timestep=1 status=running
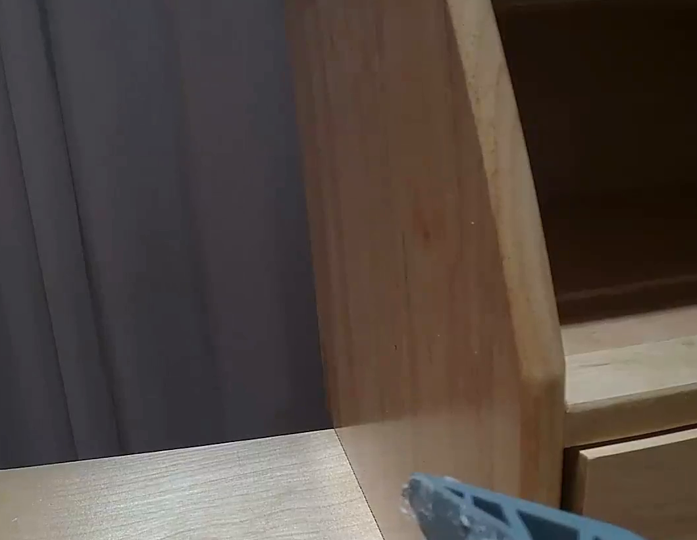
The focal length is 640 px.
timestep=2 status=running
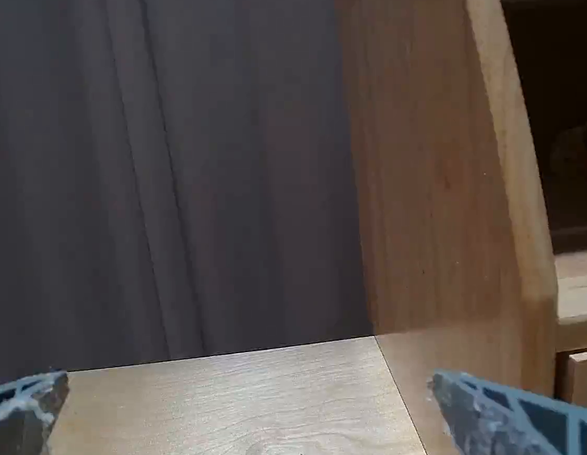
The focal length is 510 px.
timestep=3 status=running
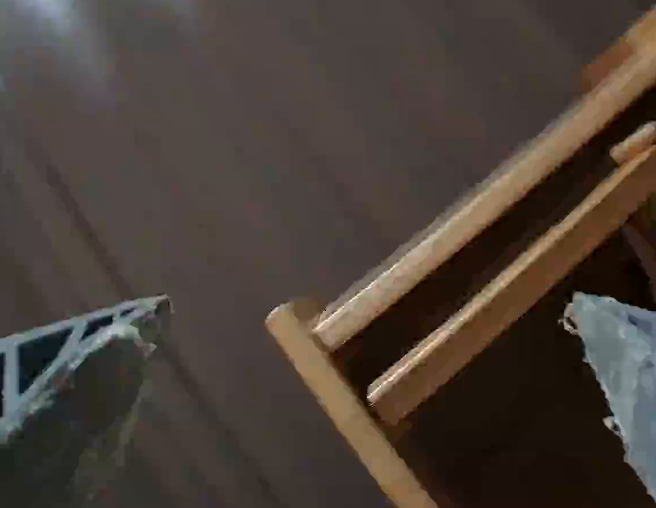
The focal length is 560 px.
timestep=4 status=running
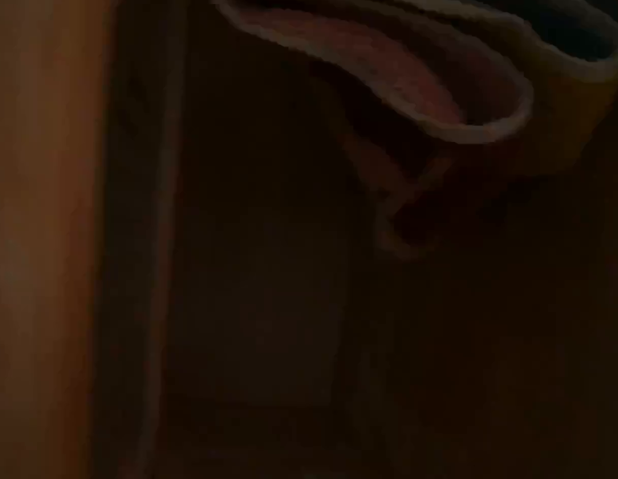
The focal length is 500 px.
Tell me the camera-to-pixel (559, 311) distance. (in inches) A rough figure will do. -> 8 in.
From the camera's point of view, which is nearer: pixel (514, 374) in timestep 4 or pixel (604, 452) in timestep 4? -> Pixel (604, 452) in timestep 4.
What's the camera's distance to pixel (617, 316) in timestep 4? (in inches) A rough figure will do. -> 7 in.
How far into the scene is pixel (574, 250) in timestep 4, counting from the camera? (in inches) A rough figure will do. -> 7 in.
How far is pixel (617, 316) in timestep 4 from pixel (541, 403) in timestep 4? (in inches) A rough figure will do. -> 2 in.
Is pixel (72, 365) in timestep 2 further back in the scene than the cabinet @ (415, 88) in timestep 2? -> Yep.
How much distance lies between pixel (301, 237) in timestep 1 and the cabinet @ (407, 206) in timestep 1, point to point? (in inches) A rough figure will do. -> 32 in.
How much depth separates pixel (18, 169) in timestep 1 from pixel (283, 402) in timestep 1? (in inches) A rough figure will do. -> 6 in.
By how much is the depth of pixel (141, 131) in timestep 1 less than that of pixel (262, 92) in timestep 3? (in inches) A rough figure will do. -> 7 in.
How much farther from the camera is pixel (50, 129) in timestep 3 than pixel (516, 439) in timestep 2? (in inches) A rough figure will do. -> 44 in.
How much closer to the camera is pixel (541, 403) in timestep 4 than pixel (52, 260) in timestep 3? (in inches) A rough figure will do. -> 37 in.
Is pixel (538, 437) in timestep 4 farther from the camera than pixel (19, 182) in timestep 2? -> Nope.
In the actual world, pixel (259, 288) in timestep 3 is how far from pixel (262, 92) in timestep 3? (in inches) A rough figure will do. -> 16 in.
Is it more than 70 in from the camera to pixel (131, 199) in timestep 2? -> Nope.
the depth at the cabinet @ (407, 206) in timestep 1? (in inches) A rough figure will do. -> 11 in.
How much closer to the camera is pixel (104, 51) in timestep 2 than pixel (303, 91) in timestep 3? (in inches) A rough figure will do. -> 7 in.
